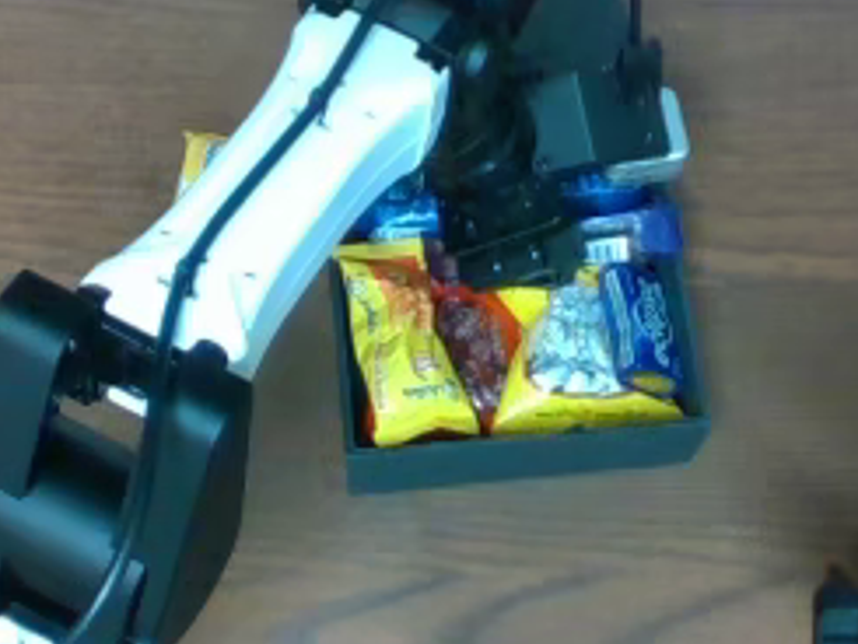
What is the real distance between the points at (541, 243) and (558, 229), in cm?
2.3
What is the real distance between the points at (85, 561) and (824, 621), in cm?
33.4
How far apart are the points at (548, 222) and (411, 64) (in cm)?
18.7
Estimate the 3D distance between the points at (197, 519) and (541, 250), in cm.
32.7
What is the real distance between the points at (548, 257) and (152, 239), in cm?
30.2
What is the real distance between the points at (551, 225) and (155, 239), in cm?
28.1
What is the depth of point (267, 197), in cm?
58.0
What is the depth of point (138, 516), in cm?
53.9
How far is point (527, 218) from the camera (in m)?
0.802
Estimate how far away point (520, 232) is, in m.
0.802
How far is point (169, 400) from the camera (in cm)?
52.3
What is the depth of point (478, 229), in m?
0.812
